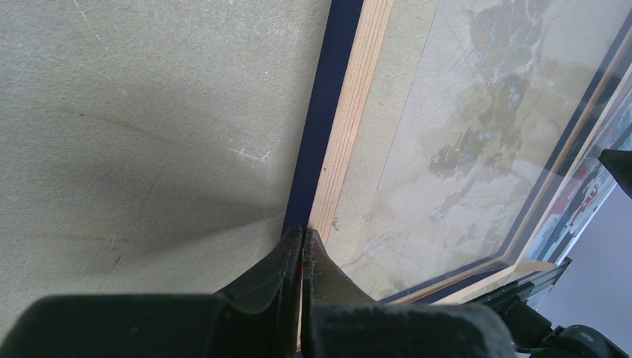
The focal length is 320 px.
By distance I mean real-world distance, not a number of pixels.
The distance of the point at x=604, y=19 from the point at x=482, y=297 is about fourteen inches.
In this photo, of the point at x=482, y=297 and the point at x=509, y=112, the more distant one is the point at x=482, y=297.
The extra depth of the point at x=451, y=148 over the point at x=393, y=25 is three inches.
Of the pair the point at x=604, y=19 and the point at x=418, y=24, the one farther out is the point at x=604, y=19.
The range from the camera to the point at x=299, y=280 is four inches.
